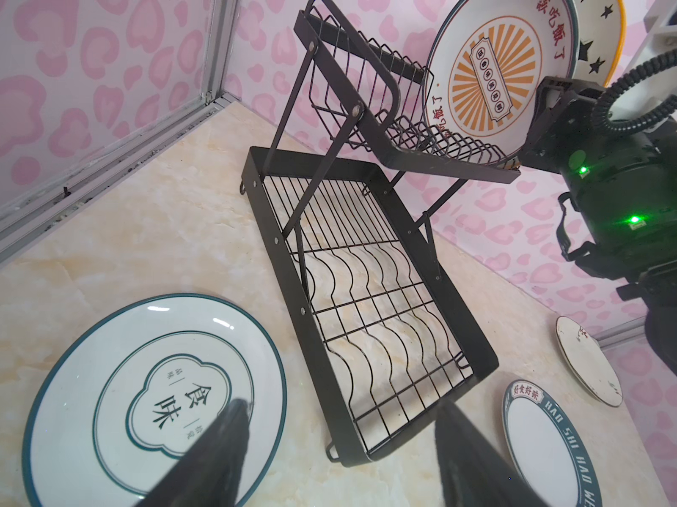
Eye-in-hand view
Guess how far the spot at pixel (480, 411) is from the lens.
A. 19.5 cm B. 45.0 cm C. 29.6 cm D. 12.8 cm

B

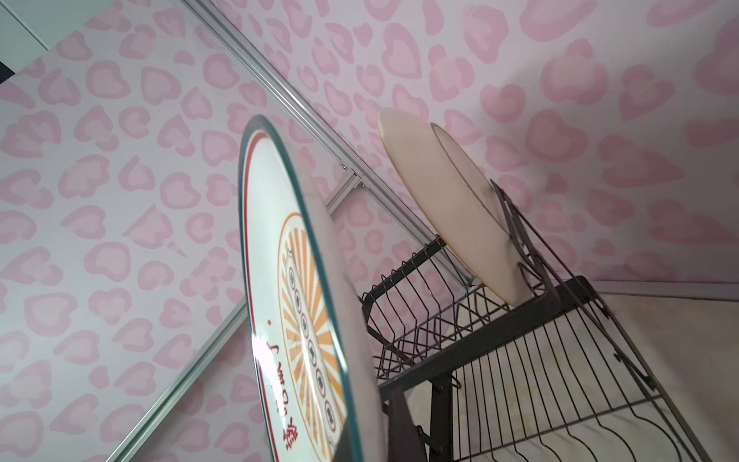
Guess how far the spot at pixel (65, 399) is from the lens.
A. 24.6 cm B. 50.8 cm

B

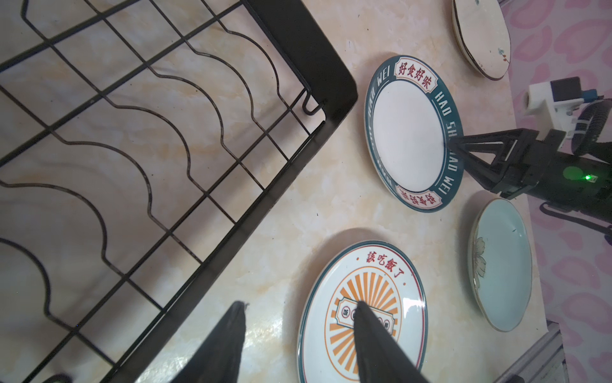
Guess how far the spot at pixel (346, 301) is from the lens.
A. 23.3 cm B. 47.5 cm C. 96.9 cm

A

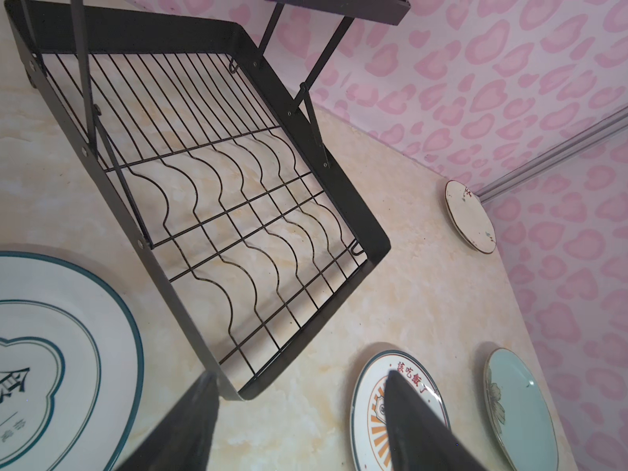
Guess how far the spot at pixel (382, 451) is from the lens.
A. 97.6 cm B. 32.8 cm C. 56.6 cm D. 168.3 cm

B

